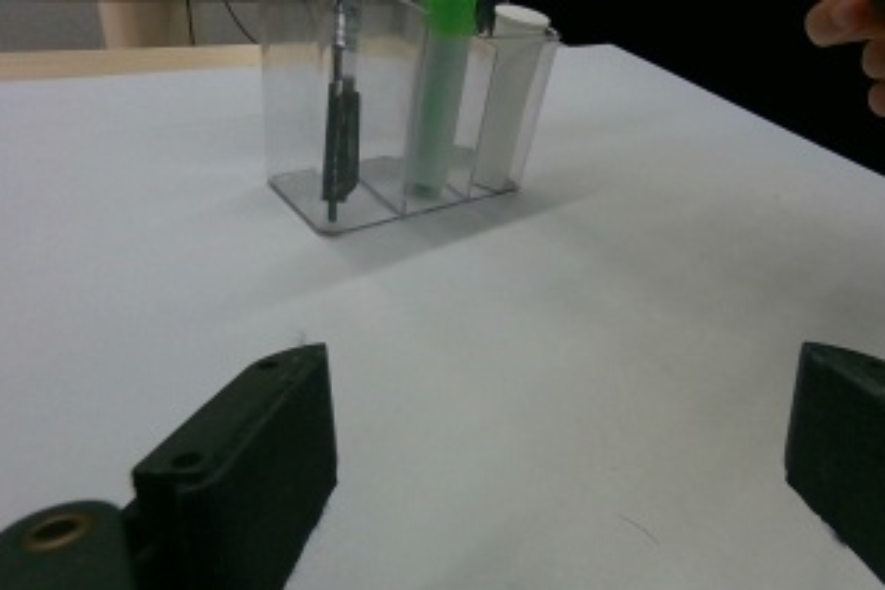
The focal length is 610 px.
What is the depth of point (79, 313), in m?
0.207
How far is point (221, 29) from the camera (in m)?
1.828
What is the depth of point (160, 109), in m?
0.330
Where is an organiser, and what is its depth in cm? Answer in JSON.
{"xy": [402, 90], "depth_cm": 24.9}
